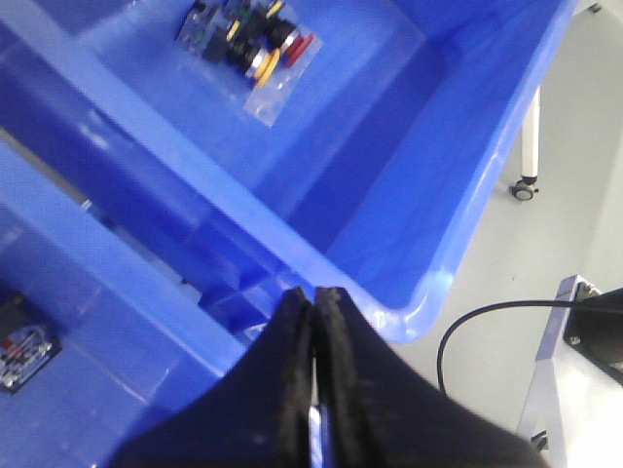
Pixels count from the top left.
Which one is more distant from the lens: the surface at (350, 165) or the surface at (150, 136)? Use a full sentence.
Looking at the surface at (350, 165) and the surface at (150, 136), the one further back is the surface at (350, 165).
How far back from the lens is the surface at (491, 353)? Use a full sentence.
The surface at (491, 353) is at a depth of 51.1 inches.
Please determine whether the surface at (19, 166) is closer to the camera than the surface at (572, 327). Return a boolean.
True
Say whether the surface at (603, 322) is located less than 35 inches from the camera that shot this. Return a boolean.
True
